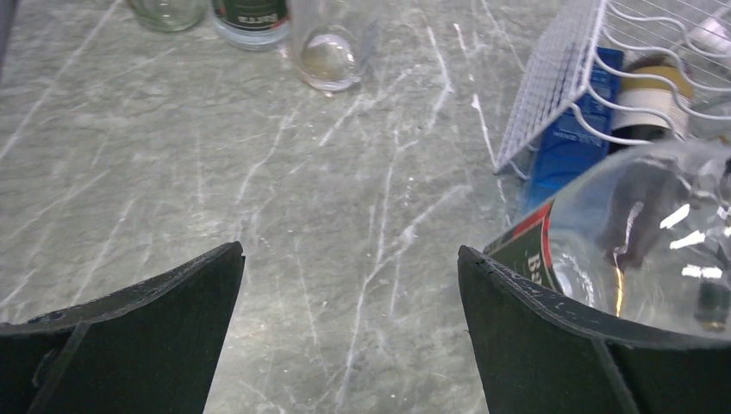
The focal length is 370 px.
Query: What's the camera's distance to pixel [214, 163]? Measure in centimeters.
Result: approximately 36.9 cm
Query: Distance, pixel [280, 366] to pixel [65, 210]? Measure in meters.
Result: approximately 0.239 m
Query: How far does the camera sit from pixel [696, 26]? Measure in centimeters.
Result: approximately 38.4 cm
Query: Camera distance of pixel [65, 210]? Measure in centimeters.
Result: approximately 33.2 cm
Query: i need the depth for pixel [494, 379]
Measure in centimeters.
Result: approximately 10.7 cm
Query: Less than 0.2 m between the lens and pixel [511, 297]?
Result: yes
